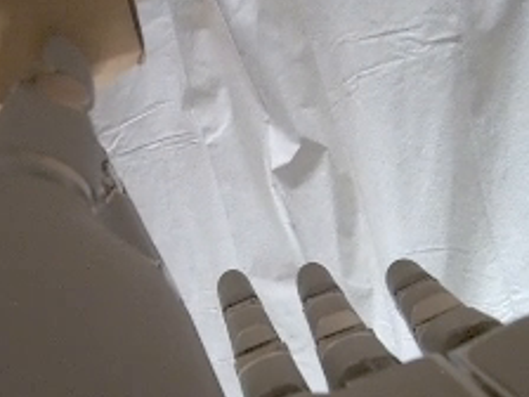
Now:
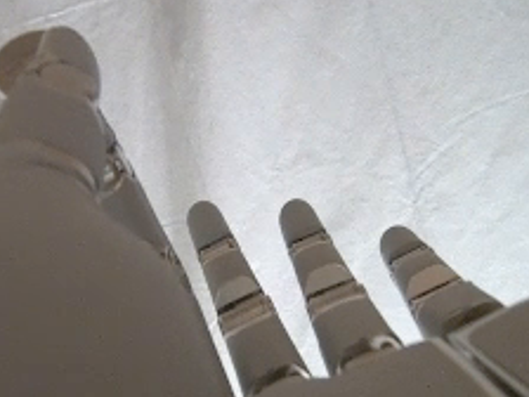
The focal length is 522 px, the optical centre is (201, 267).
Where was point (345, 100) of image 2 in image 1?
out of view
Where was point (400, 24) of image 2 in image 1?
out of view
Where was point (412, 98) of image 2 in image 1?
out of view
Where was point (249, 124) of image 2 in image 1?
out of view
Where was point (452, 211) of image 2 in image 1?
out of view
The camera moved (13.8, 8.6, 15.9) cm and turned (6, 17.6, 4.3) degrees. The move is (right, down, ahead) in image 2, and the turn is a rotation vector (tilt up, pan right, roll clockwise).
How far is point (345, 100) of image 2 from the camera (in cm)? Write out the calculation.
Same point in image 1: out of view, so can't triangulate
Depth by eye ≈ 54.6 cm
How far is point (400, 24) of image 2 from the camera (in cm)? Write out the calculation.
Same point in image 1: out of view, so can't triangulate
Depth by eye ≈ 51.8 cm
